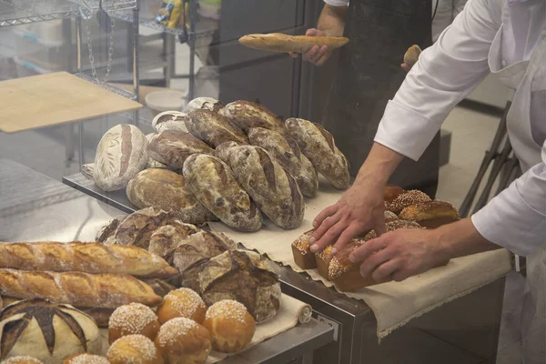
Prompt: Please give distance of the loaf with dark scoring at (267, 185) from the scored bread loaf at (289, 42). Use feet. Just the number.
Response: 2.2

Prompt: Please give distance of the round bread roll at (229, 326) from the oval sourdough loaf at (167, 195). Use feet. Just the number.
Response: 2.2

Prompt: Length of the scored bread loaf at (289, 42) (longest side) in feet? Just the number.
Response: 1.1

